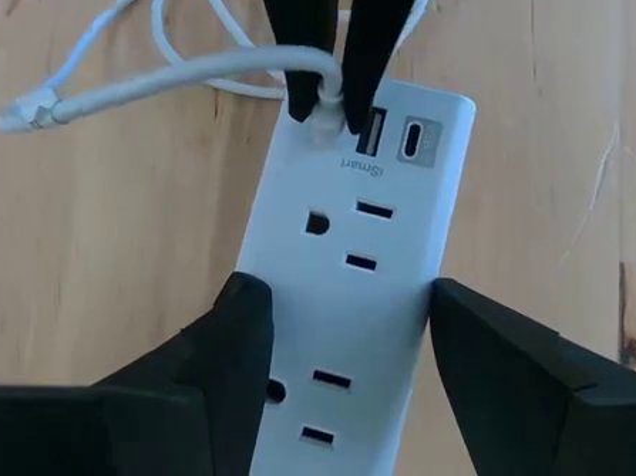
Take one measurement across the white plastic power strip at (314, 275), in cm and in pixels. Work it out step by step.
Real span ~ 4.2 cm
Endpoints: (240, 258), (426, 301)
Apparent span = sqrt((426 - 240)**2 + (301 - 258)**2) = 191 px
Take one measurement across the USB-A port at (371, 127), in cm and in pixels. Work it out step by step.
Real span ~ 1.1 cm
Endpoints: (365, 153), (376, 108)
Apparent span = sqrt((376 - 365)**2 + (153 - 108)**2) = 46 px
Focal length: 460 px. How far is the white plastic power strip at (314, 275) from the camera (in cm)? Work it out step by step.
Depth = focal length * real span / apparent span = 460 * 4.2 / 191 = 10.1 cm
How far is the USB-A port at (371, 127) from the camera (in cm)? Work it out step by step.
Depth = focal length * real span / apparent span = 460 * 1.1 / 46 = 11.0 cm
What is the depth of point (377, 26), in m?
0.082
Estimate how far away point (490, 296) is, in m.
0.132
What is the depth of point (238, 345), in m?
0.073
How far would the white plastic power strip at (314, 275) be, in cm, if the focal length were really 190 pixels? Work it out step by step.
Depth = focal length * real span / apparent span = 190 * 4.2 / 191 = 4.2 cm
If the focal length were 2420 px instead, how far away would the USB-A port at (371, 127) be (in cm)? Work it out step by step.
Depth = focal length * real span / apparent span = 2420 * 1.1 / 46 = 57.9 cm
